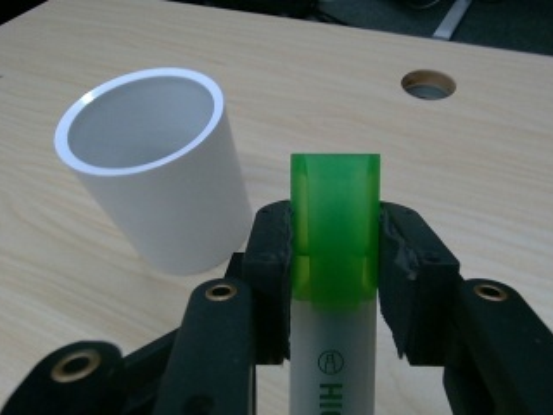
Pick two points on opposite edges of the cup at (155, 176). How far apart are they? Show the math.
True span ~ 8.0 cm
Edge pixels: (109, 215), (227, 116)
Span in the image = sqrt((227 - 109)**2 + (215 - 116)**2) = 154 px
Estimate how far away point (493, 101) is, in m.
0.33
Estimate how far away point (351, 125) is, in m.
0.32
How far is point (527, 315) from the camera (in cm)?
6.2
